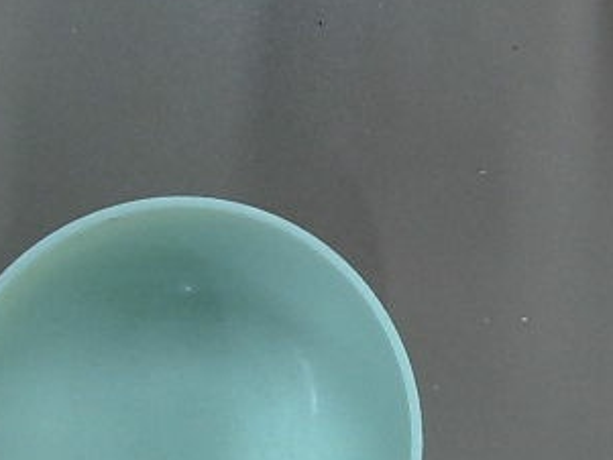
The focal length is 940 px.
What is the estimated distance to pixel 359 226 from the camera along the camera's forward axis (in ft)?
1.073

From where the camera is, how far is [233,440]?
313mm

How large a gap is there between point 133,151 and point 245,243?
0.214 feet

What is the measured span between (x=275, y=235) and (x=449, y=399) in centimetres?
9.6

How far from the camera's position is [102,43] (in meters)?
0.325

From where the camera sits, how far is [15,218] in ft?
1.045

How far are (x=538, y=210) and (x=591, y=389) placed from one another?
0.064 metres

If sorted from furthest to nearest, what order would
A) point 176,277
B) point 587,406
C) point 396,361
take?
1. point 587,406
2. point 176,277
3. point 396,361

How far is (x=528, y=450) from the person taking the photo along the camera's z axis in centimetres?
32.5

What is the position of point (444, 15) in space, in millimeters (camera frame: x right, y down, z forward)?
(49, -77, 335)

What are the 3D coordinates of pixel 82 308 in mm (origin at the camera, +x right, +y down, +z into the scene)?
(-71, 25, 299)

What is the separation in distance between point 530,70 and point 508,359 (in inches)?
4.04

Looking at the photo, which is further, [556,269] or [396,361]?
[556,269]

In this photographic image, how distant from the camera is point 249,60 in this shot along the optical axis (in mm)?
329

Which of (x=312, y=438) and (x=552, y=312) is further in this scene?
(x=552, y=312)

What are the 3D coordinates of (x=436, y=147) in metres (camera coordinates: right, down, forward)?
(0.046, -0.029, 0.331)

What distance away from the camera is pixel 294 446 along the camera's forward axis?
0.312 m

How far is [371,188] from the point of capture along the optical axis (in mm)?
328

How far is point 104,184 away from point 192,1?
0.234ft

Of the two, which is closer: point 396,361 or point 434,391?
point 396,361

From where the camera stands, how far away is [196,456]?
31.2cm

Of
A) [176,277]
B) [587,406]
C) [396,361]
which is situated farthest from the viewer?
[587,406]

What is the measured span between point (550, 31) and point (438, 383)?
0.432 ft
